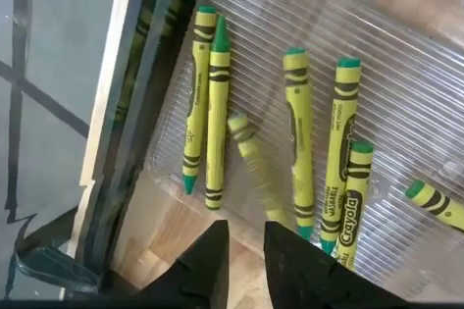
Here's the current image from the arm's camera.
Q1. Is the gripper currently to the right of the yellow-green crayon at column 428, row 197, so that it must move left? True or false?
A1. false

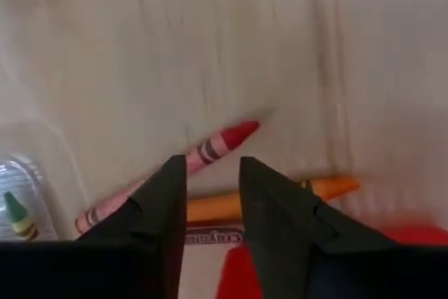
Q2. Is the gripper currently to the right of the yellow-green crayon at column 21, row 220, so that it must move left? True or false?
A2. true

